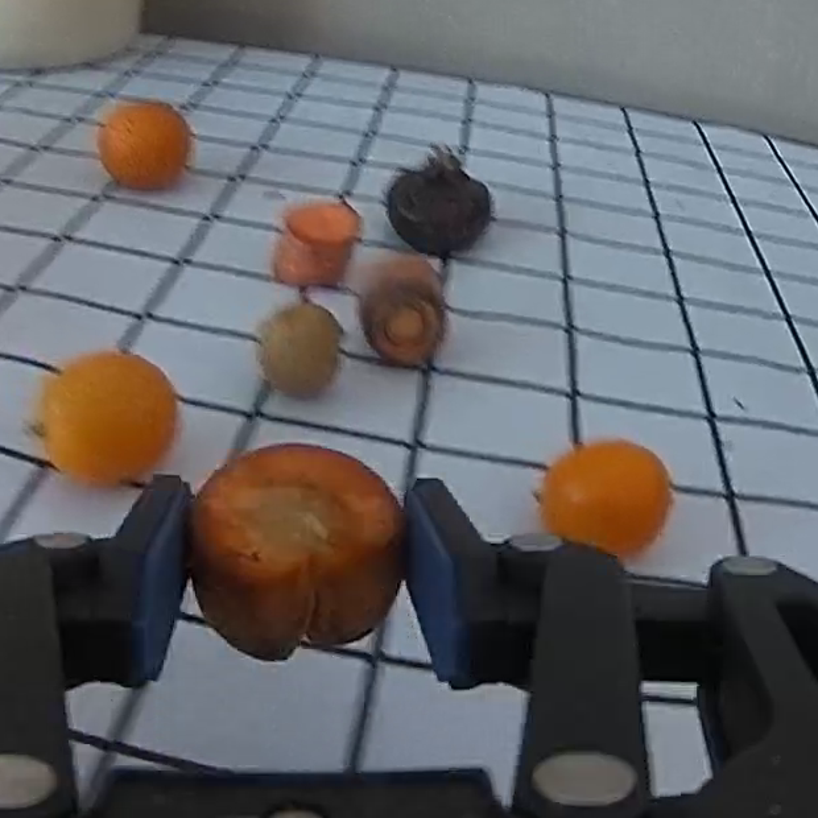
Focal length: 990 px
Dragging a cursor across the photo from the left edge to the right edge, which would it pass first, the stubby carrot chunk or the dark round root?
The stubby carrot chunk
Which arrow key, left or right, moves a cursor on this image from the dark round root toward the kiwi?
Left
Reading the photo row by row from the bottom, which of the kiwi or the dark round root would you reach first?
The kiwi
